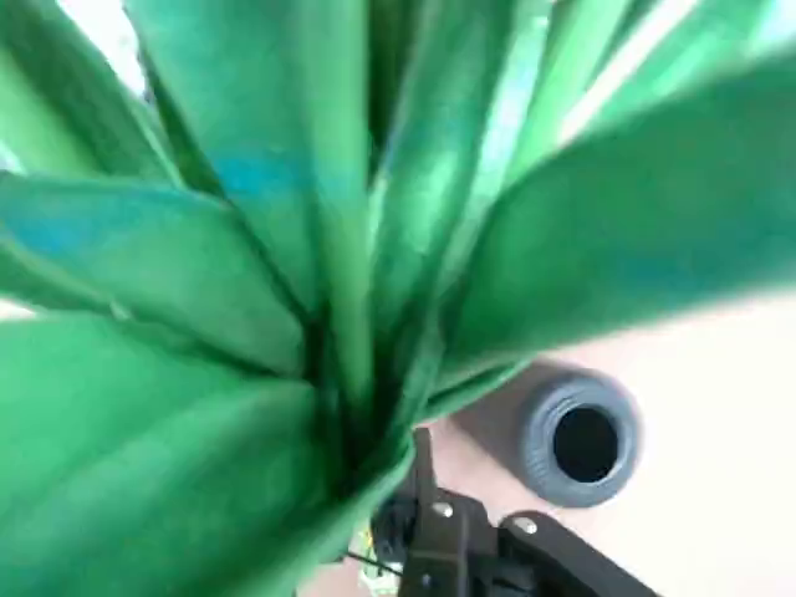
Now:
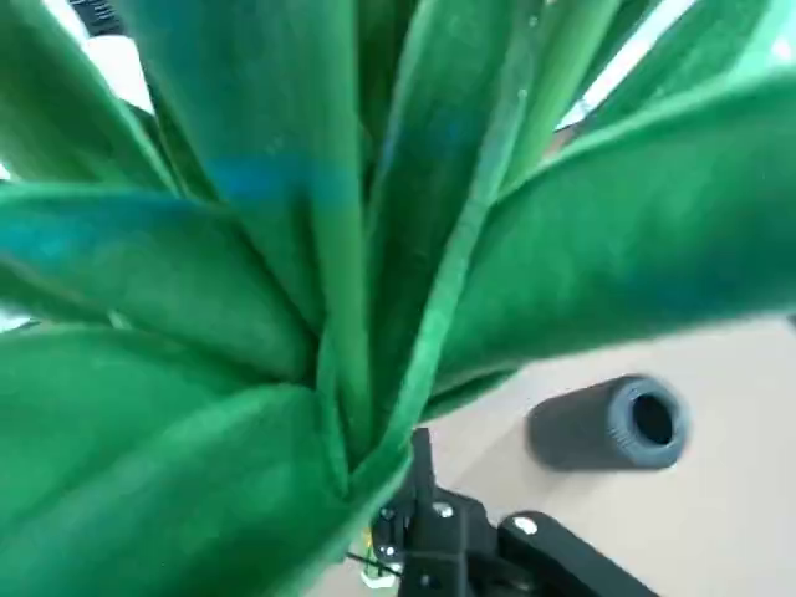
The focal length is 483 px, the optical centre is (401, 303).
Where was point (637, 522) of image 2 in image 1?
hidden
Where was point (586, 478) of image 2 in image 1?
hidden
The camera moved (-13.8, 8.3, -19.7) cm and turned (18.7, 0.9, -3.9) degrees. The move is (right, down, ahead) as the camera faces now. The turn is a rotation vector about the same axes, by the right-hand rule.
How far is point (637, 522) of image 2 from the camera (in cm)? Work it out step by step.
Match in image 1: hidden, so can't triangulate
Depth by eye ≈ 62.6 cm
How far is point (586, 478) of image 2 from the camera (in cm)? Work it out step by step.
Match in image 1: hidden, so can't triangulate
Depth by eye ≈ 63.3 cm
